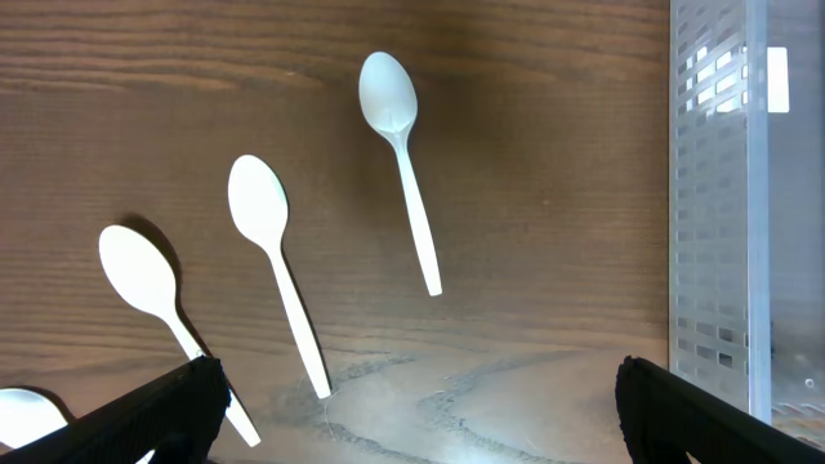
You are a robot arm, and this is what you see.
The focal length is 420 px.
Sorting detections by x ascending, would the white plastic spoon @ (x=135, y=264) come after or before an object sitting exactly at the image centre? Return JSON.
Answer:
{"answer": "before"}
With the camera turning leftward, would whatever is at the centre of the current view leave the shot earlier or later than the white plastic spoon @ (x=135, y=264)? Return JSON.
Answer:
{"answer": "earlier"}
